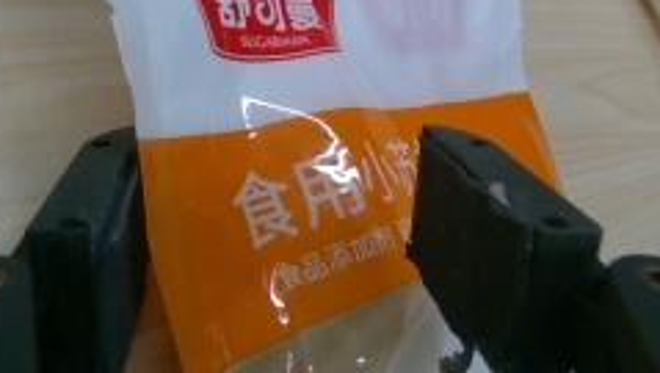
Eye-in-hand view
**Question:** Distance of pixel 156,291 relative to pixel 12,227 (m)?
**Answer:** 0.027 m.

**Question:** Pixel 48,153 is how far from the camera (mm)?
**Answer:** 100 mm.

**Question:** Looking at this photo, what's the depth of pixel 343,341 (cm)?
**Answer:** 9.7 cm.

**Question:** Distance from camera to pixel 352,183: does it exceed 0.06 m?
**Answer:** Yes.

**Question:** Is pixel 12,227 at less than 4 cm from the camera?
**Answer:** No.

